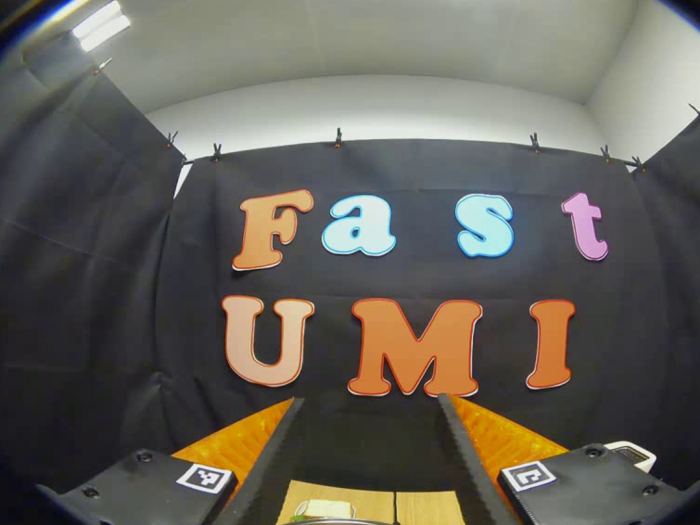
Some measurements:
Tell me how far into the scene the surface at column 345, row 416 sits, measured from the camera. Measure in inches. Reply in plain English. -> I'd say 27.4 inches.
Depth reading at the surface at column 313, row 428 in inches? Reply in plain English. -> I'd say 27.5 inches.
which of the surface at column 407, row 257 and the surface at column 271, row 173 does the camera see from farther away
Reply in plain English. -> the surface at column 271, row 173
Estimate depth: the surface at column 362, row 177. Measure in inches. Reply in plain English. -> Its depth is about 38.3 inches.
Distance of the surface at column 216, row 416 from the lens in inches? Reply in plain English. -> That's 29.9 inches.
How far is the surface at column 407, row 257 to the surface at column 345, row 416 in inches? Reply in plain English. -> 21.1 inches
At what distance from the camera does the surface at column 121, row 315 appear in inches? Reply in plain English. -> The depth is 27.8 inches.
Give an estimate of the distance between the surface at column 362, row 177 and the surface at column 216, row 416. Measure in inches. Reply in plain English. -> About 41.1 inches apart.
